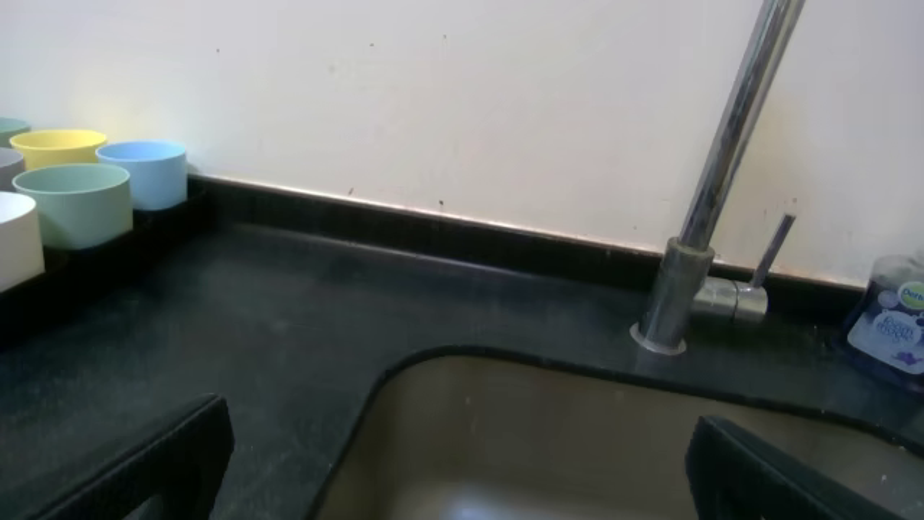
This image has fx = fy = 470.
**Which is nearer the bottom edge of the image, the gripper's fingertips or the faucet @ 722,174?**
the gripper's fingertips

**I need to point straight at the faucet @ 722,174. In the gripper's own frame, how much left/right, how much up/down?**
right by 185 mm and down by 27 mm

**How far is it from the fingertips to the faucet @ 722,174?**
323 mm

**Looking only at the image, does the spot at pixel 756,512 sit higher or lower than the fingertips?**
lower

